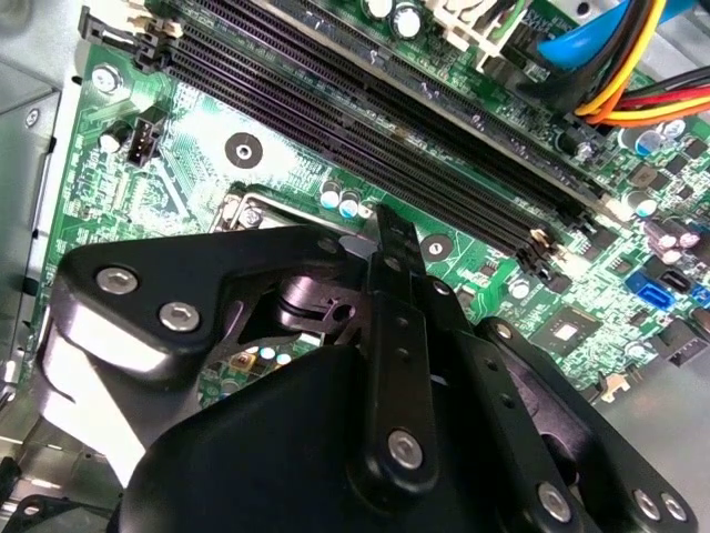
Input: Give me the depth of the spot at pixel (535, 203). Use inches. Round it.
Output: 6 inches.
Input: Is the spot at pixel (185, 49) less than 6 inches away from where the picture was taken? Answer yes or no.
Output: Yes.
Input: What's the straight distance from the spot at pixel (227, 201) over to the spot at pixel (535, 203)? Use inches. Round it.
Output: 4 inches.
Input: How far does the spot at pixel (150, 97) lie from the point of view of this shot? Use inches. Round it.
Output: 5 inches.
Input: Tell me the distance from the viewpoint to the spot at pixel (182, 67). Use inches. Round it.
Output: 5 inches.
